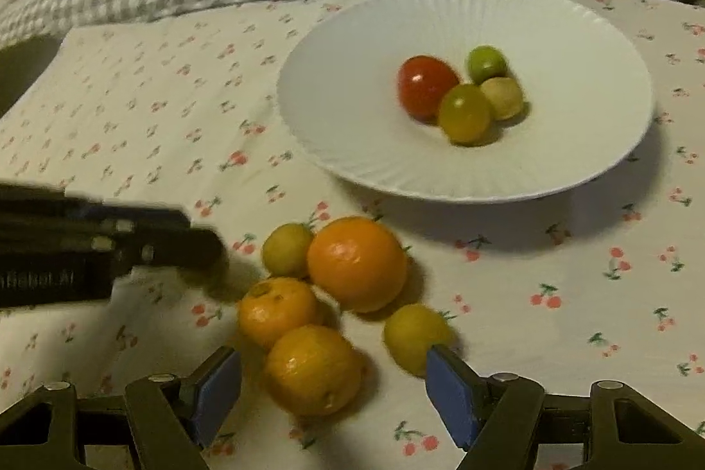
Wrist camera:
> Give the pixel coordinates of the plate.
[590, 53]
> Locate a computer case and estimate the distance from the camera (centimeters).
no computer case visible
